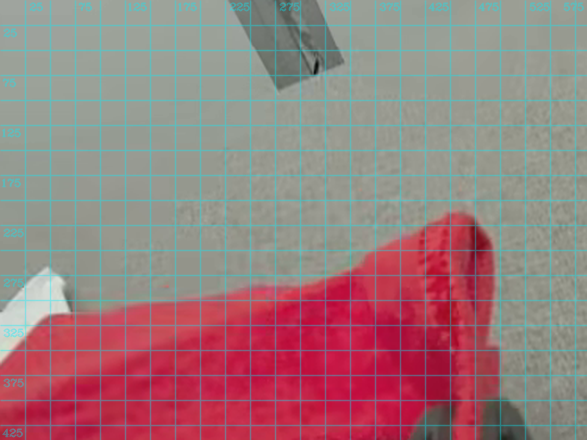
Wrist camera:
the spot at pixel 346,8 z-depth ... 70.8 cm.
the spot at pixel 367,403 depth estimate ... 15.3 cm.
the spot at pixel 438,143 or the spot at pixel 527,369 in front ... The spot at pixel 527,369.
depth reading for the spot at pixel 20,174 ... 79.5 cm.
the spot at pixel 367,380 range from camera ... 15.5 cm.
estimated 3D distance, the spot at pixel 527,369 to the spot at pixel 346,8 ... 58.6 cm.
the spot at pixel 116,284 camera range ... 29.1 cm.
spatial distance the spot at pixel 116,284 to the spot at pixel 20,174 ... 54.2 cm.
